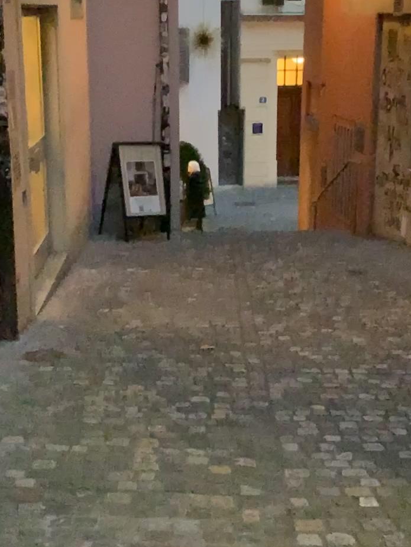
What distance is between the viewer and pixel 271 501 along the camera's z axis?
3.40 m

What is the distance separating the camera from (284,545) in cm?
305

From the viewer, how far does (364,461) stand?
149 inches

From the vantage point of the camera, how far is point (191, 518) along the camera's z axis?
3.23 m
